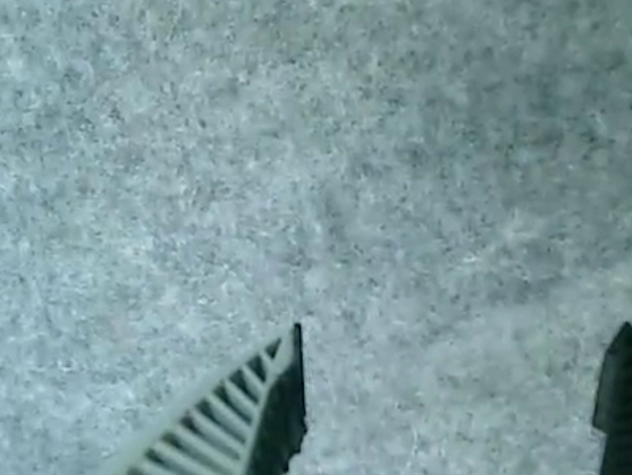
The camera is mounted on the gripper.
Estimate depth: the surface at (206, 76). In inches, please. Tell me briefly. From where the picture was taken, the surface at (206, 76) is about 7.2 in away.
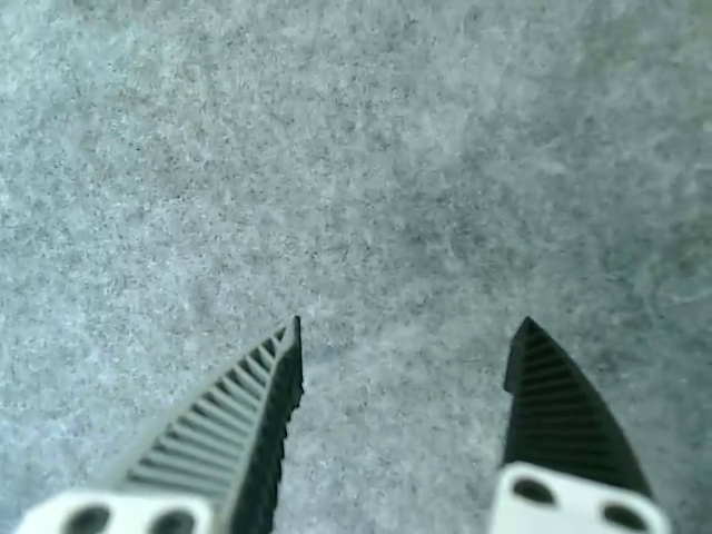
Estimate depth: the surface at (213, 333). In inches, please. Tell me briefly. From where the picture was taken, the surface at (213, 333) is about 7.3 in away.
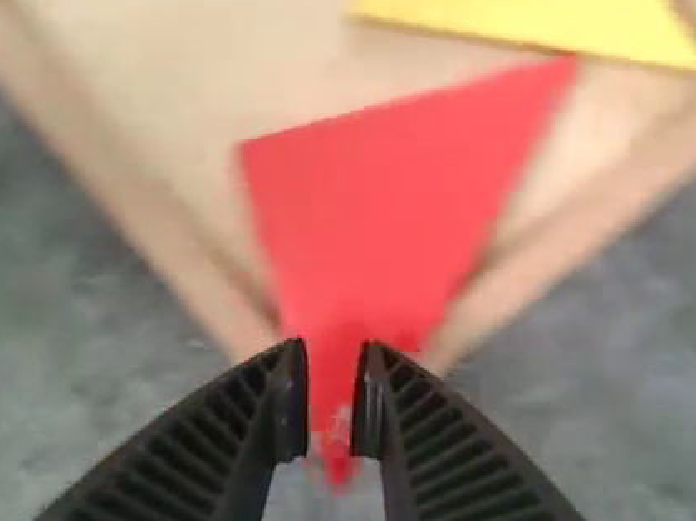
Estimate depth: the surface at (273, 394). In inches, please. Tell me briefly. From where the picture was taken, the surface at (273, 394) is about 4.4 in away.
